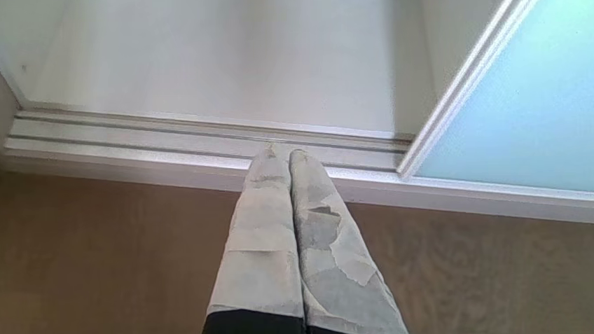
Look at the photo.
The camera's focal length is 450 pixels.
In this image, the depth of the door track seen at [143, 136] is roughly 0.789 metres.
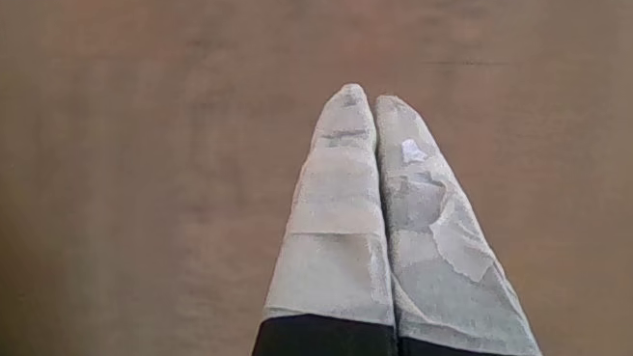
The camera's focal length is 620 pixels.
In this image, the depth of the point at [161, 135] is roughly 0.631 metres.
